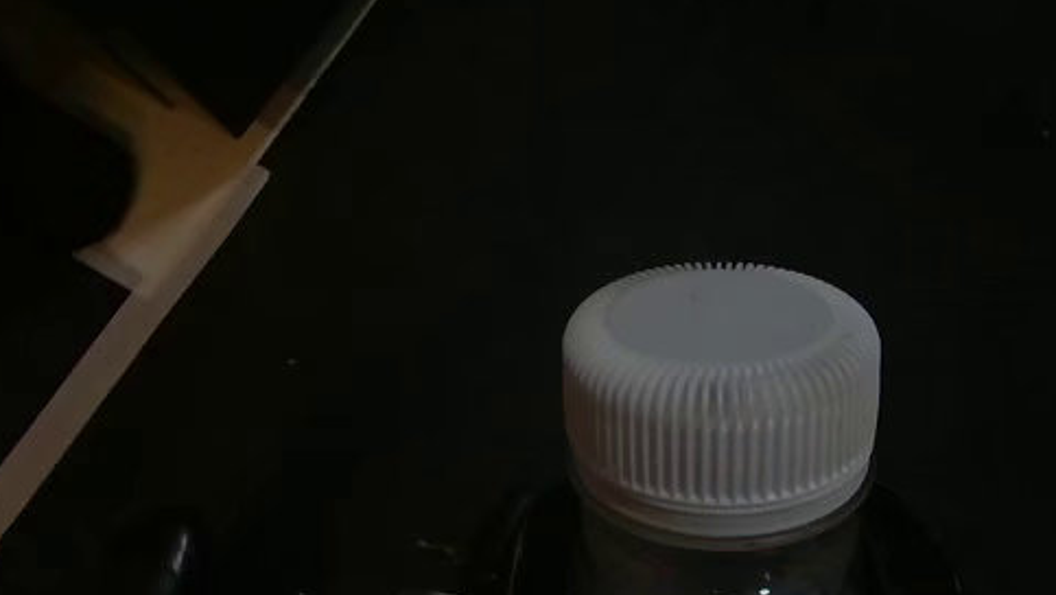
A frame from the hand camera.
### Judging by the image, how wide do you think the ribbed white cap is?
26 mm

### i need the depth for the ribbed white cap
68 mm

